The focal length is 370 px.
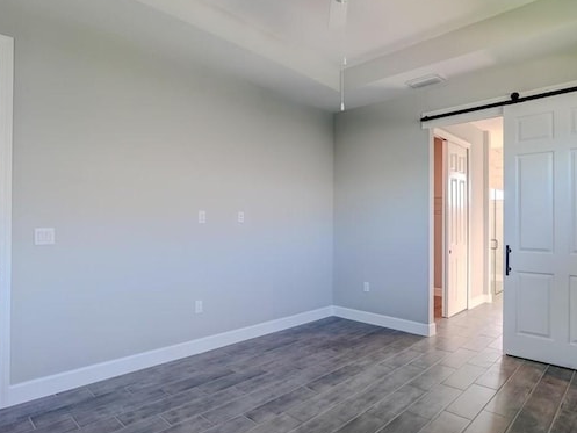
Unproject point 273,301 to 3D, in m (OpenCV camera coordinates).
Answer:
(-0.18, 1.02, 4.43)

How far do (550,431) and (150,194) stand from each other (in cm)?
343

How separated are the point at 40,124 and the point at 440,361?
3961 millimetres

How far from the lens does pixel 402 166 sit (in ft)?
14.8

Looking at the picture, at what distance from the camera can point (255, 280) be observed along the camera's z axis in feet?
13.9

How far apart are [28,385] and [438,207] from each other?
5973mm

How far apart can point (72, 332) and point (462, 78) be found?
440 centimetres

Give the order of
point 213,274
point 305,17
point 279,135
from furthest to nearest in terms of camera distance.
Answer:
point 279,135, point 213,274, point 305,17

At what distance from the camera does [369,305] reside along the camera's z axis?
15.8 ft

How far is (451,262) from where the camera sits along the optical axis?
17.2ft

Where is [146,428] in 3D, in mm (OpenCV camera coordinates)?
(-896, 1341, 2318)

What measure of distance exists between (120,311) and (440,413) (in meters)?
2.60

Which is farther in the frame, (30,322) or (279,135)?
(279,135)

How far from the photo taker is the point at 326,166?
16.9ft

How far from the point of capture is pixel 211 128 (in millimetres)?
3793

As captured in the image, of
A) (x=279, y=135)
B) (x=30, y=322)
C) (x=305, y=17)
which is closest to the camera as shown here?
(x=30, y=322)

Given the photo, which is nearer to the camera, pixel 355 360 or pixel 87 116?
pixel 87 116

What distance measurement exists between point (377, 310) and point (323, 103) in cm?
275

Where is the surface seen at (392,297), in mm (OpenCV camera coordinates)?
(1289, 1003, 4579)

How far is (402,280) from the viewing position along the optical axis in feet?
14.7

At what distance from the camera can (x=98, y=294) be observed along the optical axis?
3.00 metres

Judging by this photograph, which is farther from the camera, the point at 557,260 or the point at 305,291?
the point at 305,291

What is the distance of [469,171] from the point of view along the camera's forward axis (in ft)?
18.8
